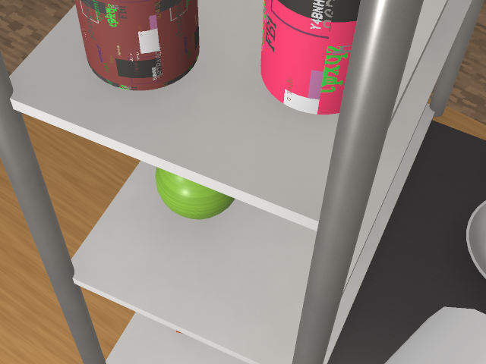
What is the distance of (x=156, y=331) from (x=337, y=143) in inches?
20.59

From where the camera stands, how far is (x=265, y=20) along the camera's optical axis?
0.383 metres

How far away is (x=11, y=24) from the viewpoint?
6.766 ft

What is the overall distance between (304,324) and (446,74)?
1.844 feet

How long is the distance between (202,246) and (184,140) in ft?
0.713

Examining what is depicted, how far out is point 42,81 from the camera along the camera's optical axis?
1.383 ft

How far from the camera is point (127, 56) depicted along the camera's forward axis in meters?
0.390

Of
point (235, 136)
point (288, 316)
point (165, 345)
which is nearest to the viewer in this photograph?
point (235, 136)

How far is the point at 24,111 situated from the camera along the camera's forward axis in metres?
0.417

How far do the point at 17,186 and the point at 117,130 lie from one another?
0.109 metres

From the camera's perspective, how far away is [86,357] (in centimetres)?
69.8

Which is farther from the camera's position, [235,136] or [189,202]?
[189,202]

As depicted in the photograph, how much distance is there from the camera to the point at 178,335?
0.781 m

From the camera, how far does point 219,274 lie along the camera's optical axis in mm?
588

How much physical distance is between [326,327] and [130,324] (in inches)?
15.49

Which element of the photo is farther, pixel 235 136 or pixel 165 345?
pixel 165 345

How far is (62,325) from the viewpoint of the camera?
0.794 meters

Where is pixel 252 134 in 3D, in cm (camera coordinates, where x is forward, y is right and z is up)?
(40.2, 0.5, 2.6)

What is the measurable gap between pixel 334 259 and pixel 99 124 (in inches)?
5.73

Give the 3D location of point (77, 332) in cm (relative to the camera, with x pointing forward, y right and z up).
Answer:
(65.2, -14.5, -13.2)

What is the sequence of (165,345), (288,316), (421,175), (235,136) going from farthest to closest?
(421,175)
(165,345)
(288,316)
(235,136)

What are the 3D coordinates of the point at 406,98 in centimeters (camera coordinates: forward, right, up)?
(70.1, 15.4, 7.8)
